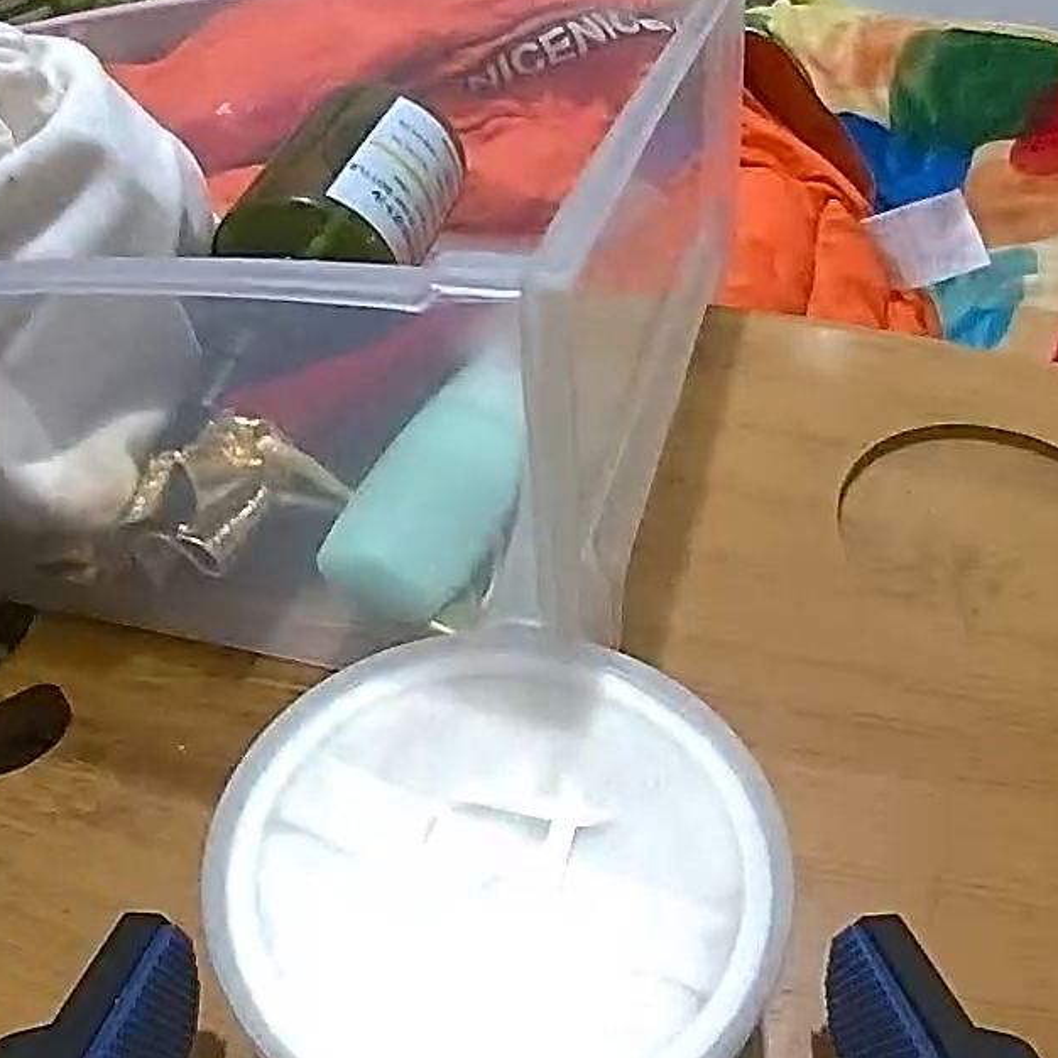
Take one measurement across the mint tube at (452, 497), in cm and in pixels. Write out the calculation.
True size ≈ 1.8 cm
Edge pixels: (387, 448), (503, 536)
Size in the image = sqrt((503 - 387)^2 + (536 - 448)^2) = 146 px
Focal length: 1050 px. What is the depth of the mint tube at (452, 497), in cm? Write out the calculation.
Distance from the camera = focal length * true size / size in the image = 1050 * 1.8 / 146 = 12.9 cm
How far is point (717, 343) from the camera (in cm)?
22.2
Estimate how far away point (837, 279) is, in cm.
33.6
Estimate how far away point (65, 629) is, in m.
0.18
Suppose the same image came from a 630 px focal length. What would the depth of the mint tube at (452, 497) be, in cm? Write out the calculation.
Distance from the camera = focal length * true size / size in the image = 630 * 1.8 / 146 = 7.8 cm
